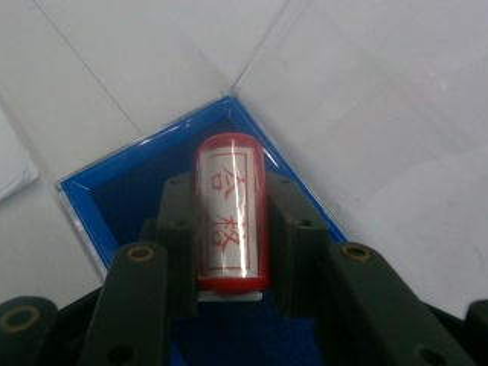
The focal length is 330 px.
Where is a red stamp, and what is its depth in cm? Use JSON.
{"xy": [229, 214], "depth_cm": 8.9}
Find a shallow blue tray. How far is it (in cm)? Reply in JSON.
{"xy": [127, 189], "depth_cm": 13.0}
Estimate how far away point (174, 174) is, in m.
0.134
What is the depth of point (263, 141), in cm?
14.1
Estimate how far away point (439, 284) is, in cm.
14.1
